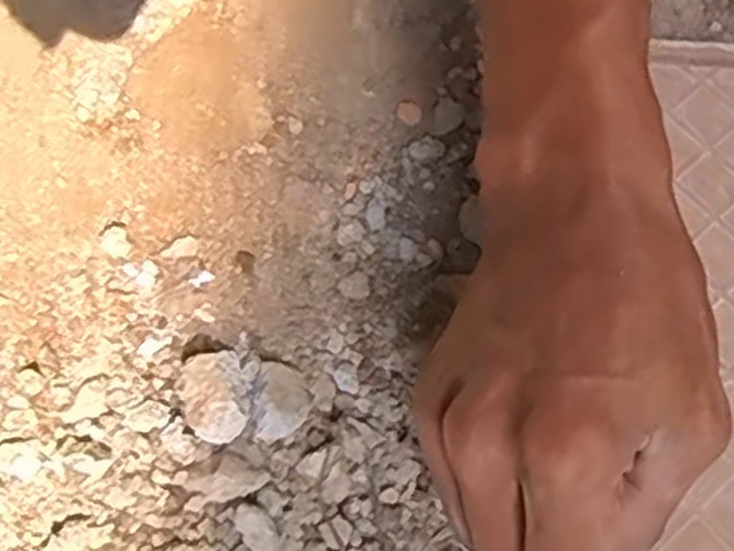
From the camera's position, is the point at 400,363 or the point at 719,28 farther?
the point at 719,28

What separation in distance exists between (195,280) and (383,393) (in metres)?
0.086

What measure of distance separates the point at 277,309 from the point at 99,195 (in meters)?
0.083

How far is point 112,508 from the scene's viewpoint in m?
0.317

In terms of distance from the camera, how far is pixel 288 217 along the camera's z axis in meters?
0.360

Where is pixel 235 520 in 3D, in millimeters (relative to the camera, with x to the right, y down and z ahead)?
(-46, 86, 314)

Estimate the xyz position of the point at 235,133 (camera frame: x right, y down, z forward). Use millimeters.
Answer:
(-53, -58, 357)

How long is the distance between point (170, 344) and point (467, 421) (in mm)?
156

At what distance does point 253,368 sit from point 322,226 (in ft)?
0.218

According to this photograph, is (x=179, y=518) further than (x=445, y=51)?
No

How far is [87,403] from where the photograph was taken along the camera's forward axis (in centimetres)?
32.7

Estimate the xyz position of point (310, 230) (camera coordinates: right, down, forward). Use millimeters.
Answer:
(-23, -18, 361)

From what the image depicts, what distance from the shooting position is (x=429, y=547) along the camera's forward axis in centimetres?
32.3

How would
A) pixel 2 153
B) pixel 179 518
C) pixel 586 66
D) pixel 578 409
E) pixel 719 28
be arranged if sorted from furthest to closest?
pixel 719 28 > pixel 2 153 > pixel 179 518 > pixel 586 66 > pixel 578 409

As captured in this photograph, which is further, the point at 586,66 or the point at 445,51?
the point at 445,51

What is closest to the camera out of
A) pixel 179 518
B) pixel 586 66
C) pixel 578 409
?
pixel 578 409

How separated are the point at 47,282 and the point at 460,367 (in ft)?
0.587

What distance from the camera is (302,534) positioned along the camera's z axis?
0.317 metres

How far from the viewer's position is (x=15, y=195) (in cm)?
34.5

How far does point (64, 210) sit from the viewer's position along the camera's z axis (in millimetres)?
347

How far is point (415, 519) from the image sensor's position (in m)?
0.324

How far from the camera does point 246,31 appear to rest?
15.02 inches

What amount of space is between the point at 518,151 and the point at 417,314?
0.372ft
